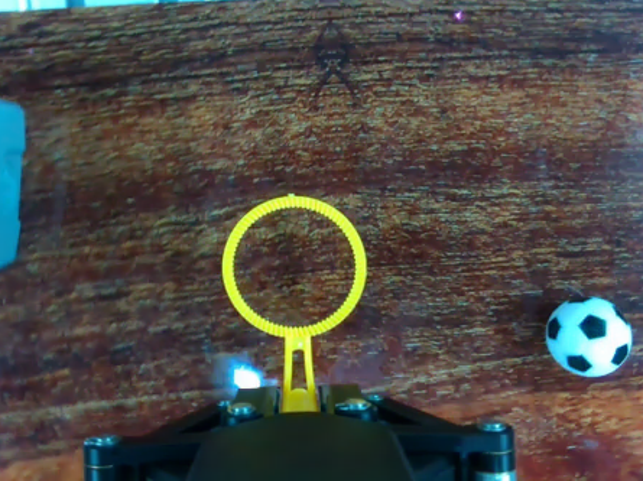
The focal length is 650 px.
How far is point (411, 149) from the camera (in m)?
0.300
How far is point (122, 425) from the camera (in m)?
0.303
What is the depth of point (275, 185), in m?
0.297
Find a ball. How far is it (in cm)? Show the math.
Location: (587, 338)
Edges: (588, 299), (588, 376)
Apparent span = 376 − 299 = 77 px
True span ≈ 3.3 cm
Depth = focal length × true span / apparent span = 650 × 3.3 / 77 = 27.9 cm
